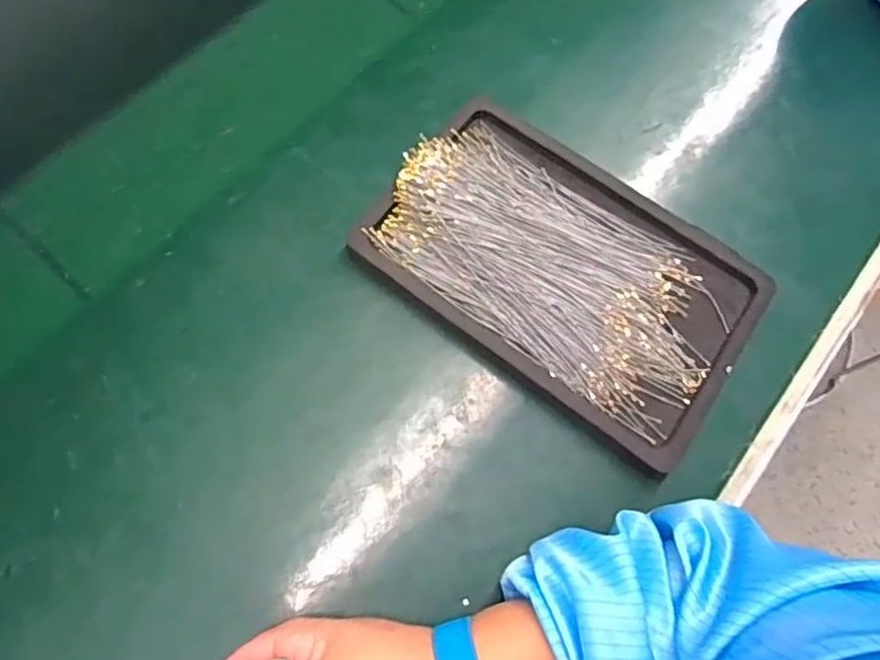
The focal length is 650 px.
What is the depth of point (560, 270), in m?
0.422
